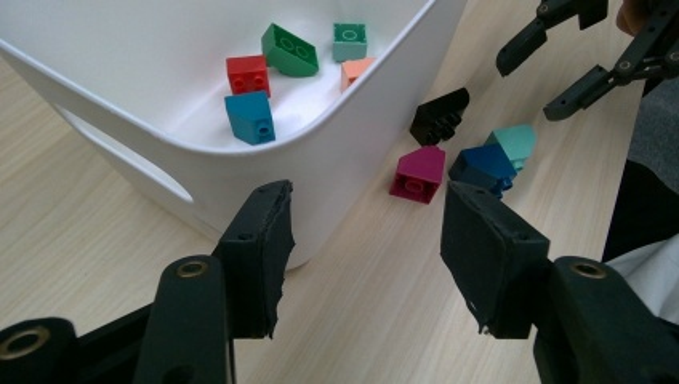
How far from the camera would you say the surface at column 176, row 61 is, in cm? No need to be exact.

~27 centimetres

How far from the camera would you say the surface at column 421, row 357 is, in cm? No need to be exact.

~21 centimetres

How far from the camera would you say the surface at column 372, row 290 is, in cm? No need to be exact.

~23 centimetres

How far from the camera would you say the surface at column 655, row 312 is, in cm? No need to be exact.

~25 centimetres

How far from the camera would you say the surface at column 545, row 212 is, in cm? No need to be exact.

~27 centimetres

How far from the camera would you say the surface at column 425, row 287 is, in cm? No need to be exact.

~23 centimetres

